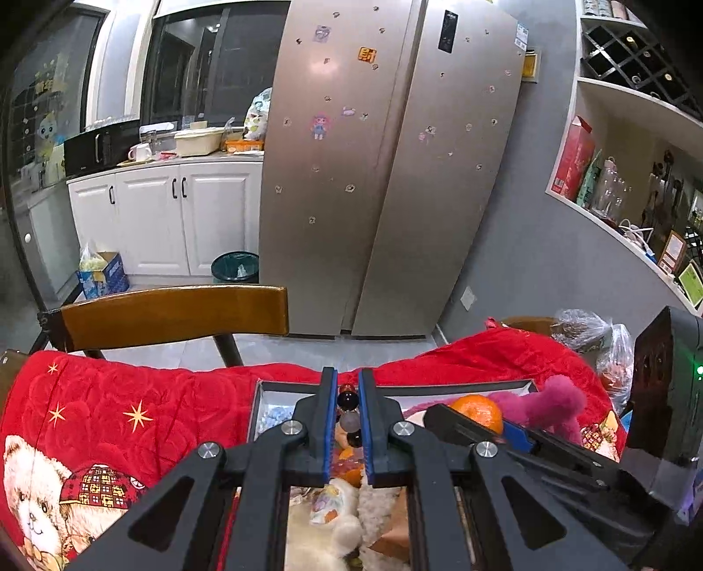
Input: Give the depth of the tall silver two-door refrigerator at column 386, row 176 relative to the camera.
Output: 86.9 centimetres
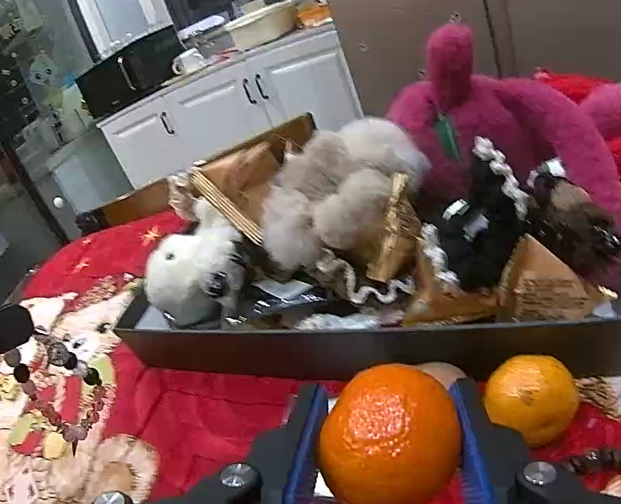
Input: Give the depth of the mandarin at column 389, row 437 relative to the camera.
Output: 8.6 centimetres
